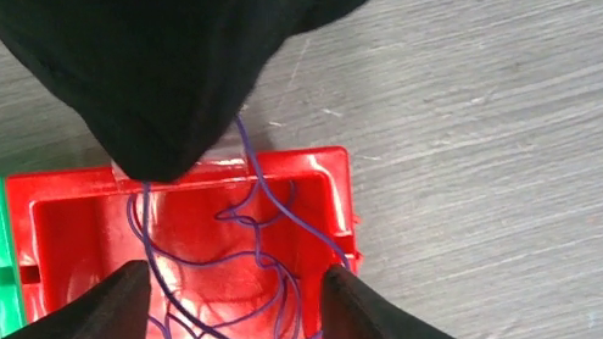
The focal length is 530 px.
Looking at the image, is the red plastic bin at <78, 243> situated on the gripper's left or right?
My answer: left.
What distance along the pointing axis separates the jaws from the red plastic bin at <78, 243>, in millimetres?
Around 51 millimetres to go.
